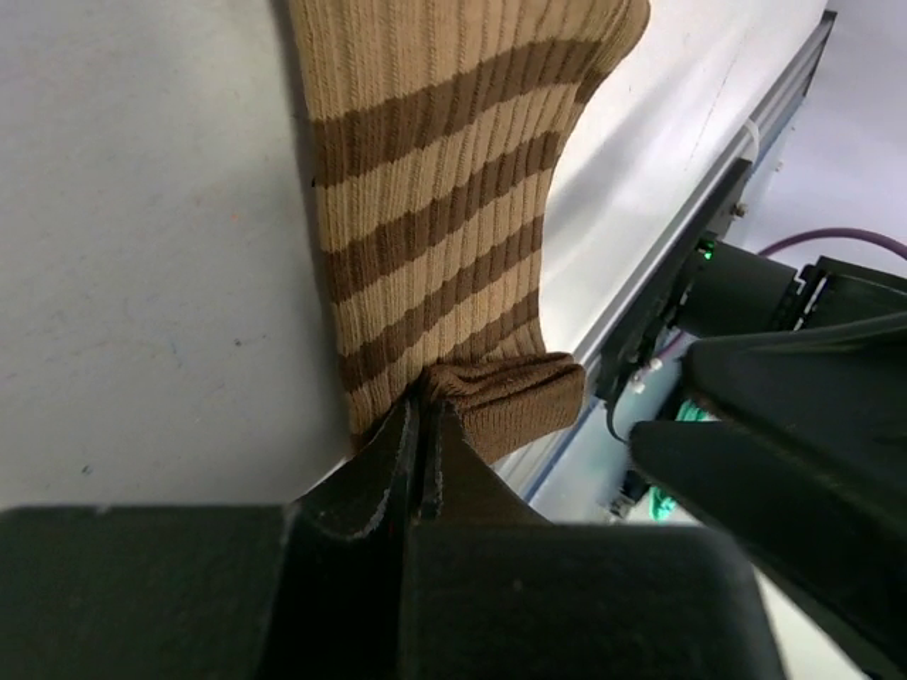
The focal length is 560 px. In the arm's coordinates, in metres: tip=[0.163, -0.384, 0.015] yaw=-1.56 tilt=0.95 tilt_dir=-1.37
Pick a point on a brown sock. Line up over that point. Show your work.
Brown sock: at (445, 102)
Spot straight below the gripper: (404, 394)
Error right in the image ≈ 0.008 m
Error up in the image ≈ 0.078 m
Image right, in the arm's axes = (cos(yaw), sin(yaw)) = (cos(-1.56), sin(-1.56)) = (0.011, -1.000)
Image up, in the arm's axes = (-sin(yaw), cos(yaw)) = (1.000, 0.011)
Move = error right × image right + error up × image up = 0.008 × (0.011, -1.000) + 0.078 × (1.000, 0.011) = (0.078, -0.007) m
Goal = tip + move = (0.163, -0.384) + (0.078, -0.007) = (0.241, -0.391) m
Length of the move = √(0.078² + (-0.007)²) = 0.078 m
Lined up before the move (within 0.02 m)? 0.078 ≥ 0.02, so no
